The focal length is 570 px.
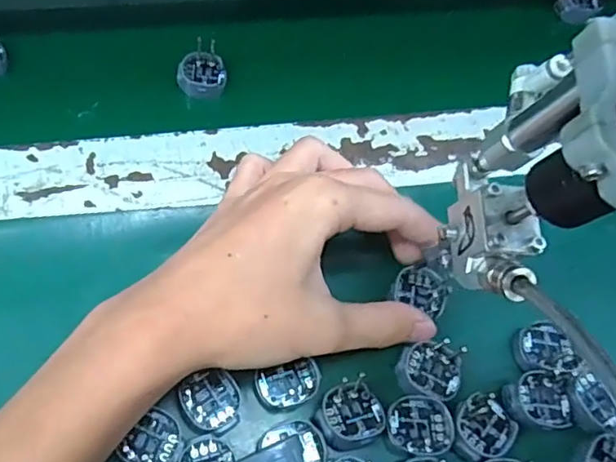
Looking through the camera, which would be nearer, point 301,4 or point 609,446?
point 609,446

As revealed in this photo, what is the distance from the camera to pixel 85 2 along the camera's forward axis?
1.11 meters

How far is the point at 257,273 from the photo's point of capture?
22.4cm

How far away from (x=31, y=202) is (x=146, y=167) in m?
0.06

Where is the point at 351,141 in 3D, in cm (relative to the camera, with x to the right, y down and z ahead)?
(2.3, -5.1, 33.5)

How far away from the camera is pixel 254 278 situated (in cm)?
22.4

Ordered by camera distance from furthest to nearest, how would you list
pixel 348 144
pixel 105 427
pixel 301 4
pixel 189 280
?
pixel 301 4 → pixel 348 144 → pixel 189 280 → pixel 105 427

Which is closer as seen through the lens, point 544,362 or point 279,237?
point 279,237

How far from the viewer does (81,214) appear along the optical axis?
28.1 cm

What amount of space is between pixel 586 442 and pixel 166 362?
19.1 cm

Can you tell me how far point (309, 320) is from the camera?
230 millimetres

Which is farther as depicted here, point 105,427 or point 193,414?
point 193,414

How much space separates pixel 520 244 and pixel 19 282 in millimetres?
216

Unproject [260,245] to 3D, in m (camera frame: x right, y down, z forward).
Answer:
(-0.020, 0.006, 0.228)

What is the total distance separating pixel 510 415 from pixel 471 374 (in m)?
0.02

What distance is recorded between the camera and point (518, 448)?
26.5 centimetres

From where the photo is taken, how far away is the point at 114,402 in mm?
194

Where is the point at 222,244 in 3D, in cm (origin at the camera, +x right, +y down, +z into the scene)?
(-3.5, 0.5, 22.7)

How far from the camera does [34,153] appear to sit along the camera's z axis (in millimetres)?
292

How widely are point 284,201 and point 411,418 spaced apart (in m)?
0.11

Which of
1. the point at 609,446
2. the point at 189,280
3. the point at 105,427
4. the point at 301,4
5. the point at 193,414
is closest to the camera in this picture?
the point at 105,427

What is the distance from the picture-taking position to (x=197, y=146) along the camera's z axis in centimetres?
31.3

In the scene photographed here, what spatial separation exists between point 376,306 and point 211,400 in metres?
0.08
